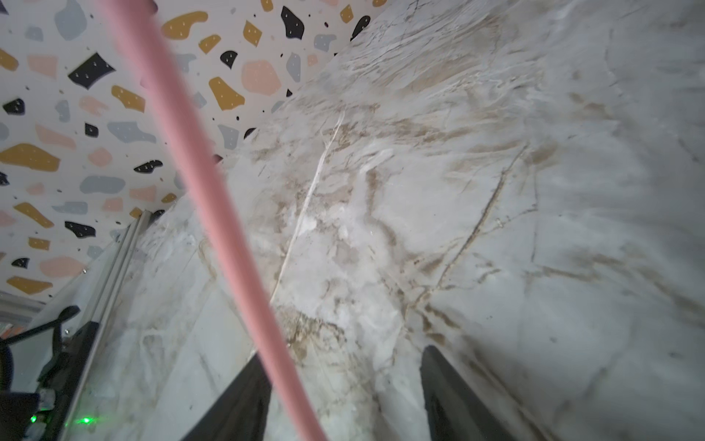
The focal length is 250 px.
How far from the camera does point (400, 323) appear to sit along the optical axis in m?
0.123

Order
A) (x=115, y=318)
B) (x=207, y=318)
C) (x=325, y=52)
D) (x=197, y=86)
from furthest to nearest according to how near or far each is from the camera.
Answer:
1. (x=325, y=52)
2. (x=197, y=86)
3. (x=115, y=318)
4. (x=207, y=318)

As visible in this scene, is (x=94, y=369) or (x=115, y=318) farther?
(x=115, y=318)

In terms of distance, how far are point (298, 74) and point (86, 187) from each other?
40.0cm

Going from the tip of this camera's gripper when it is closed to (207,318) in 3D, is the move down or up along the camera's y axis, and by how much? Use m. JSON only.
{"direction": "down", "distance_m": 0.027}

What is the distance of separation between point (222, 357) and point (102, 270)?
38.6 cm

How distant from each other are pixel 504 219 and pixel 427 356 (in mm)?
76

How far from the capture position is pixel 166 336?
22.0 cm

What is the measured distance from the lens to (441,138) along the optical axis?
0.568ft

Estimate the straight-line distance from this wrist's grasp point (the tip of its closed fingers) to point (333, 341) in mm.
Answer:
44

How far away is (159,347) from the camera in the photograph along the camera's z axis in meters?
0.217

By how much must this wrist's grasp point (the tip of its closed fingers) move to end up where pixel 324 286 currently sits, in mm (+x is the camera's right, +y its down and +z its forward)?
(-13, -10, 65)

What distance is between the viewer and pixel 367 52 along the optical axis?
31.7 cm

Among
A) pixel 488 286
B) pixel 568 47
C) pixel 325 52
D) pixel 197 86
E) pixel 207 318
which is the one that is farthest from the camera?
pixel 325 52

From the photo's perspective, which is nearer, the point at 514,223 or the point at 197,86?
the point at 514,223

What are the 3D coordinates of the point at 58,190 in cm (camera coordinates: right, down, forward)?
(-46.9, -4.3, 40.2)

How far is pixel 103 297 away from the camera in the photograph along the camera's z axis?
340 mm

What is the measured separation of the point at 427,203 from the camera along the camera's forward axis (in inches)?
5.95

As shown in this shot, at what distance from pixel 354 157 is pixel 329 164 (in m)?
0.027

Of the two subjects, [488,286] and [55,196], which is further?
[55,196]

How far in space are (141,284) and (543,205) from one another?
40.0 cm

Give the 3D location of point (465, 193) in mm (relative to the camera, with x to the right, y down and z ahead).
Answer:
(68, -13, 142)

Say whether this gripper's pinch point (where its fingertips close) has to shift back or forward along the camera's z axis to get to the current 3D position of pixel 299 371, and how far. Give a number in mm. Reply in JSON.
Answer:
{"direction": "forward", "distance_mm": 43}

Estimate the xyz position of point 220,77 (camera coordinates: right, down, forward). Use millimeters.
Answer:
(-203, -212, 399)

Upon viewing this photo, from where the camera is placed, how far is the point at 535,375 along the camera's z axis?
0.089 m

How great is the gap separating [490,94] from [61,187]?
2.001 ft

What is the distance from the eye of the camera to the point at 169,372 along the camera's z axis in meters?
0.192
